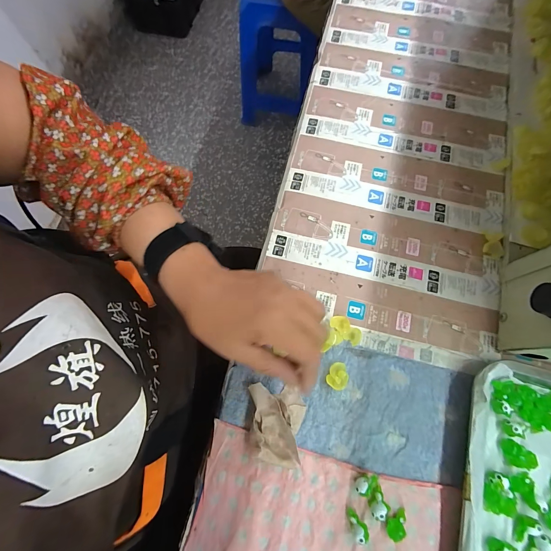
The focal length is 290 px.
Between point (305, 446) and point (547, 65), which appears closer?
point (305, 446)

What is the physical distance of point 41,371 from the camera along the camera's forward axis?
19.3cm

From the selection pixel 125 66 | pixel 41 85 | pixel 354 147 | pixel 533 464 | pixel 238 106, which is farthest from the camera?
pixel 125 66

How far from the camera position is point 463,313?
1.102 feet

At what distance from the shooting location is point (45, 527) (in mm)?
194

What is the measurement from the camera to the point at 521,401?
29.6cm

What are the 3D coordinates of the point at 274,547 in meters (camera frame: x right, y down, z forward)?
(-0.001, 0.258, 0.272)

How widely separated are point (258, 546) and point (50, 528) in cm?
17.8

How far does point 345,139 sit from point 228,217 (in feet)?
2.86

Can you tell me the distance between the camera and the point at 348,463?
288 mm

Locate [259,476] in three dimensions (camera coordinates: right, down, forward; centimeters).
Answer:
(-1.6, 20.2, 28.8)

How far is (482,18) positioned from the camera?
1.605ft

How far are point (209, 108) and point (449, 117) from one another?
127.4 cm

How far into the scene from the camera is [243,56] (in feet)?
3.65

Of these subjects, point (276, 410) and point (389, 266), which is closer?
point (276, 410)

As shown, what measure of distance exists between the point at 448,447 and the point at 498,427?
0.06 m

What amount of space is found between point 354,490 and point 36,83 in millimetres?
465

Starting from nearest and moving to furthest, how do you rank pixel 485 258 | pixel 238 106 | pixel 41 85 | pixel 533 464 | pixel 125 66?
pixel 41 85, pixel 533 464, pixel 485 258, pixel 238 106, pixel 125 66

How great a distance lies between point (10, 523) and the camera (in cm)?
17.2

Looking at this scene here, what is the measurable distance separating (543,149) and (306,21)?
0.88m

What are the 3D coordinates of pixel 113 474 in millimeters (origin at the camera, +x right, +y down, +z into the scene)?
(-135, 167, 240)

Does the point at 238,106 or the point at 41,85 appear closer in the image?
the point at 41,85

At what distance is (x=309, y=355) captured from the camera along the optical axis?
234mm
